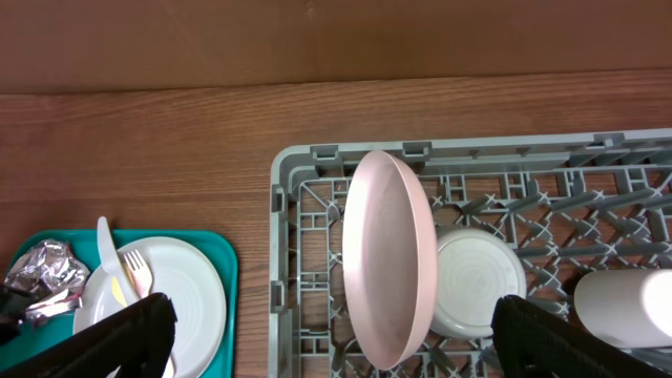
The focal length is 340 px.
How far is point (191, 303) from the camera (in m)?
0.414
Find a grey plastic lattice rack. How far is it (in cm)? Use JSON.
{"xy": [565, 193], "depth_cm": 41.0}
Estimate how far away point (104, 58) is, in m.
0.434
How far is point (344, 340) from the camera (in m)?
0.393
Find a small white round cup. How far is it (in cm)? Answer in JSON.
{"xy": [481, 273], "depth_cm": 31.1}
